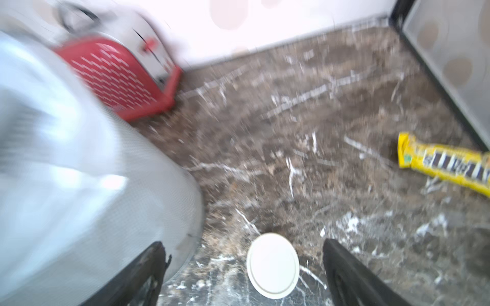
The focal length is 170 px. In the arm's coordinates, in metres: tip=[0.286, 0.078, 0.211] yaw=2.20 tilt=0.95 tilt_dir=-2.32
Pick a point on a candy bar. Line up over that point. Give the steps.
Candy bar: pixel (445, 167)
Where the gripper would land: (276, 246)
Gap right in the picture ≈ 0.255 m
Gap up in the picture ≈ 0.101 m
Picture right, in the arm's axes = (cos(yaw), sin(yaw)) = (cos(2.20), sin(2.20)) = (-0.589, 0.808)
Picture up, in the arm's axes = (-sin(yaw), cos(yaw)) = (-0.808, -0.589)
Move = gap right × picture right + gap up × picture up = 0.255 × (-0.589, 0.808) + 0.101 × (-0.808, -0.589) = (-0.232, 0.147) m
Target = tip + move = (0.286, 0.078) + (-0.232, 0.147) = (0.054, 0.225) m
Length of the move = √((-0.232)² + 0.147²) = 0.275 m
Lined up before the move (within 0.02 m)? 0.275 ≥ 0.02, so no
